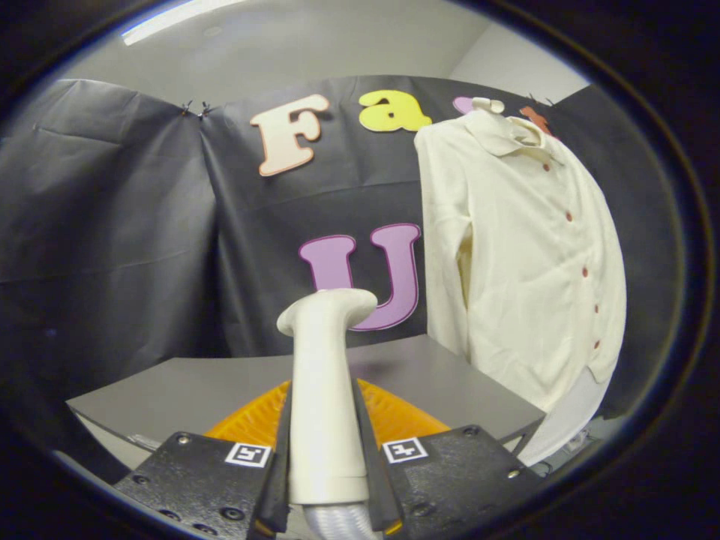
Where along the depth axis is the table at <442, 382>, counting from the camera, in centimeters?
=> 21.4 centimeters, roughly.
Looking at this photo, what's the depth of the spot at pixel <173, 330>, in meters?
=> The camera is 0.393 meters from the spot at pixel <173, 330>.
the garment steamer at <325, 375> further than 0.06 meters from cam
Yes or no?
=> yes
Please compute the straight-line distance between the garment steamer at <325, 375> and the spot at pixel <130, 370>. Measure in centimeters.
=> About 49.1 centimeters, straight-line.
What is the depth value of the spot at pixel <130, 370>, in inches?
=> 11.2 inches, roughly.
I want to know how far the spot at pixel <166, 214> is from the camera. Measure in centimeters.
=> Looks like 44.3 centimeters.
